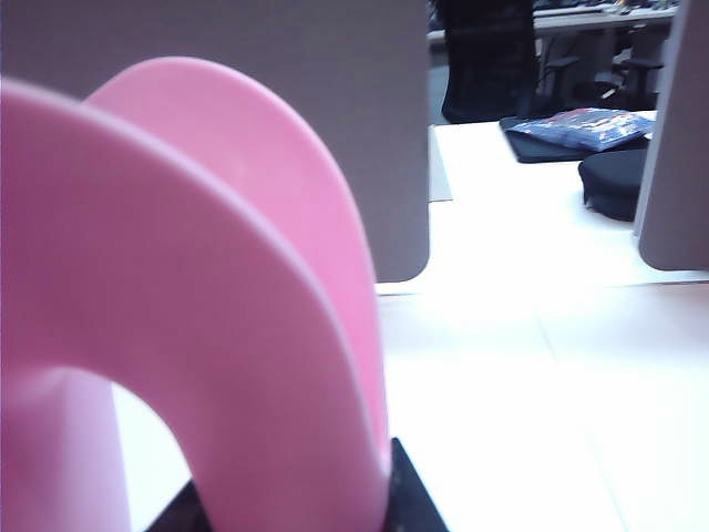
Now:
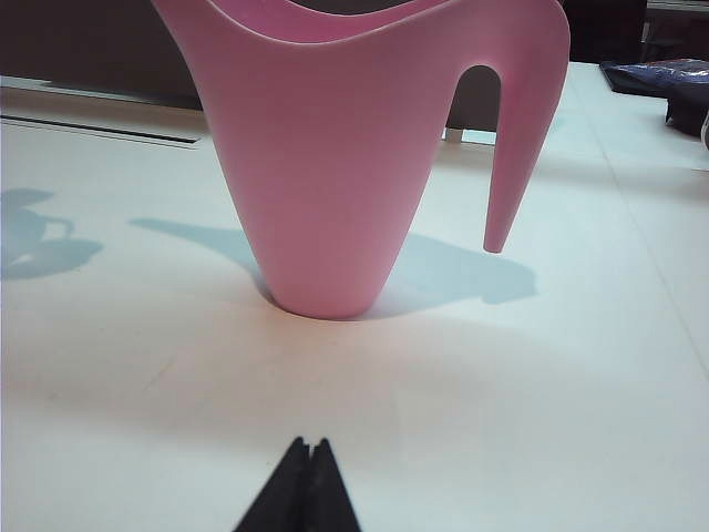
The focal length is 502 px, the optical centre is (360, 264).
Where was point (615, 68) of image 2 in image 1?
[516, 129]
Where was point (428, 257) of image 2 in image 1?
out of view
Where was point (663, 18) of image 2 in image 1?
[552, 34]
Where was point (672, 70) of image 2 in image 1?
[576, 127]
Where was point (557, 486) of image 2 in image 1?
out of view
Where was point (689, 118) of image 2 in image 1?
[608, 199]
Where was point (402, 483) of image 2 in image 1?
out of view
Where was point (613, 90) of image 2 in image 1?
[519, 161]
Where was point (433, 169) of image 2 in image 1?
hidden
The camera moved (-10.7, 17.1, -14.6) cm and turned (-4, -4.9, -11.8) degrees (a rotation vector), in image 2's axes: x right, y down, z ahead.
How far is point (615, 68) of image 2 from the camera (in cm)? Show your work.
In image 1: (516, 129)
Lens distortion: small
Corrected for the turn = (516, 129) rotated by (4, 4.9, 11.8) degrees = (598, 127)
Parallax in y = 127 - 68 = 59 px
Pixels from centre = 127 - 264 = -137 px
Depth = (focal length × move down - pixels from centre × move ahead) / parallax = (502 × 17.1 - (-137) × (-14.6)) / 59 = (8584.2 - 2000.2) / 59 = 6584 / 59 = 111.6 cm
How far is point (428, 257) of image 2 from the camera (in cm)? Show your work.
In image 1: out of view, so can't triangulate
Depth by eye ≈ 43.8 cm
